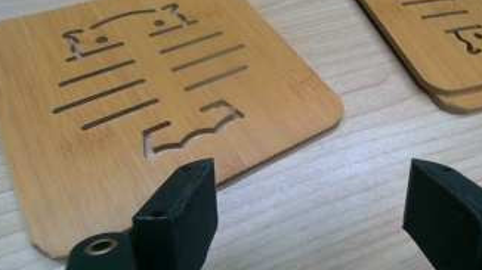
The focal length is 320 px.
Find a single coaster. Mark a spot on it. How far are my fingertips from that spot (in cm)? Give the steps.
Where the fingertips would meet: at (306, 185), depth ~ 11.4 cm
Single coaster: at (144, 98), depth ~ 15.4 cm
Forward = object depth - fingertip depth = 15.4 - 11.4 = 4.0 cm
Right of the fingertips ~ -7.5 cm
Down from the fingertips ~ -3.9 cm
Distance = sqrt(forward**2 + right**2 + down**2) = sqrt(4.0**2 + (-7.5)**2 + (-3.9)**2) = 9.4 cm
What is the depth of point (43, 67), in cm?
15.8
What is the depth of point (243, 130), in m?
0.15
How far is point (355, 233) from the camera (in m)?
0.13
